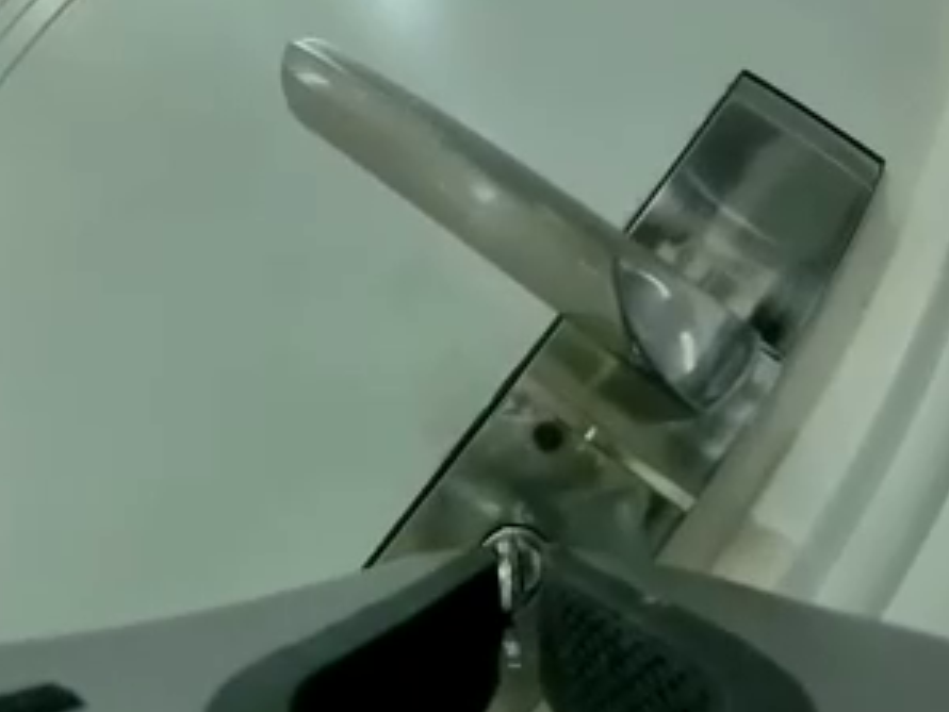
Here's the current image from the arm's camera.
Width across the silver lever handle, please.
about 23 millimetres
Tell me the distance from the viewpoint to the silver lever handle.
about 104 millimetres
